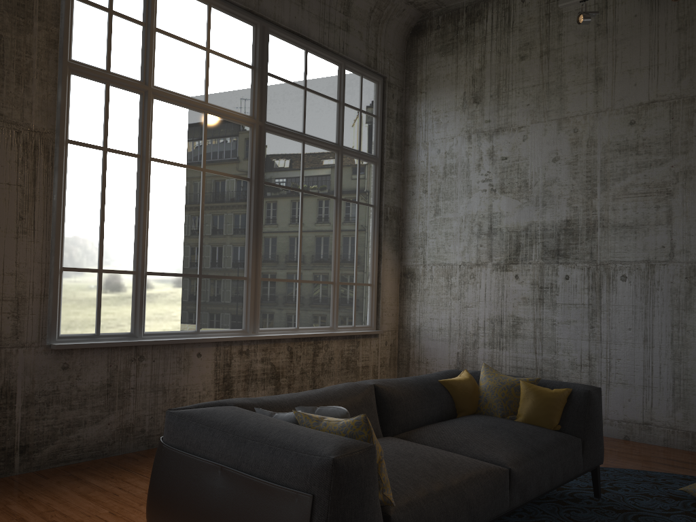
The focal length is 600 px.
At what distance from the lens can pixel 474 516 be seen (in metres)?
3.01

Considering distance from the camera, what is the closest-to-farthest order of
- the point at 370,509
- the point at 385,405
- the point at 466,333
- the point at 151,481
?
1. the point at 370,509
2. the point at 151,481
3. the point at 385,405
4. the point at 466,333

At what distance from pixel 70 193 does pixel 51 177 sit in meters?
0.22

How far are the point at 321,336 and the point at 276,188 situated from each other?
175cm

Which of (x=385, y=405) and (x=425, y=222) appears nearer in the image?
(x=385, y=405)

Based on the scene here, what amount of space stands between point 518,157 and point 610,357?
8.31 ft

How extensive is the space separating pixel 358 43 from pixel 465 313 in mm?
3651

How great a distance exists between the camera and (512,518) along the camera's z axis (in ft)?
12.9

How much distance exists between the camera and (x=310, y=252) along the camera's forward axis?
7038 millimetres

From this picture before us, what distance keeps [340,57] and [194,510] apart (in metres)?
6.03

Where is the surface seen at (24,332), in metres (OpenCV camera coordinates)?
(-2.46, 0.39, 4.57)

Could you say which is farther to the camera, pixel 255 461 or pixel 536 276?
pixel 536 276

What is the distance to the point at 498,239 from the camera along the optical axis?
7321 millimetres

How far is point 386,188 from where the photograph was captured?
802 cm

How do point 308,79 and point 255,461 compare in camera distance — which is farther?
point 308,79

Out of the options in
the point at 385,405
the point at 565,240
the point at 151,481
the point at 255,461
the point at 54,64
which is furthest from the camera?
the point at 565,240

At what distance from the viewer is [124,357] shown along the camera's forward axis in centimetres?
519

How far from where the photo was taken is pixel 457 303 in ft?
25.1

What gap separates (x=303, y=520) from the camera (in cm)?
231

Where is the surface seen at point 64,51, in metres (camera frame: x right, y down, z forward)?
(-2.27, -1.83, 4.82)

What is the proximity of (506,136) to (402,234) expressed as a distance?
6.14 feet

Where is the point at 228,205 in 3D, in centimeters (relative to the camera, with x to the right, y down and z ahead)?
(-121, -76, 612)

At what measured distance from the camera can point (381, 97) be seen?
7.99 metres
